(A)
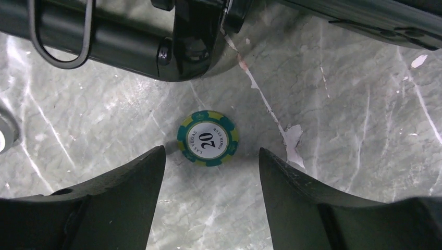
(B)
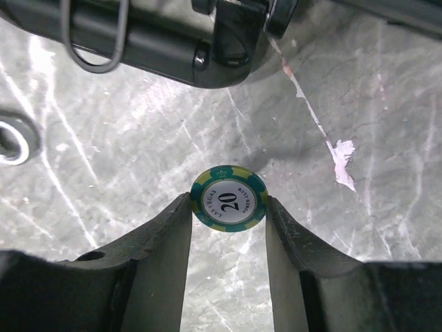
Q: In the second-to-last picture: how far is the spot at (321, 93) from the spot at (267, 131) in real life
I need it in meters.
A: 0.039m
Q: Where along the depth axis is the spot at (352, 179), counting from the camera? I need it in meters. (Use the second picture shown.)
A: 0.170m
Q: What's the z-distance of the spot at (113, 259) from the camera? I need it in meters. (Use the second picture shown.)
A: 0.072m
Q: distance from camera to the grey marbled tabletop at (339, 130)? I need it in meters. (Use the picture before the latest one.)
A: 0.143m
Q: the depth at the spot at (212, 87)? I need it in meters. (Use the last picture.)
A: 0.147m
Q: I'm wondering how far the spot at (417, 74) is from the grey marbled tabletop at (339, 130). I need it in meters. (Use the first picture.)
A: 0.052m
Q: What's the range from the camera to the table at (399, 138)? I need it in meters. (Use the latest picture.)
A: 0.154m
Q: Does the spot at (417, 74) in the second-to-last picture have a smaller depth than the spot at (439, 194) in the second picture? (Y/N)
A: Y
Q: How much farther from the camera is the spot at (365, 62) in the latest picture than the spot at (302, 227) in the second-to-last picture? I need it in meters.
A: 0.071m
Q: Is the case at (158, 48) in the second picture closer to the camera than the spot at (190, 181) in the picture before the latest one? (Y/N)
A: Y
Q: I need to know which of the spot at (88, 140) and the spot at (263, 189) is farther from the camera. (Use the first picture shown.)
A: the spot at (88, 140)
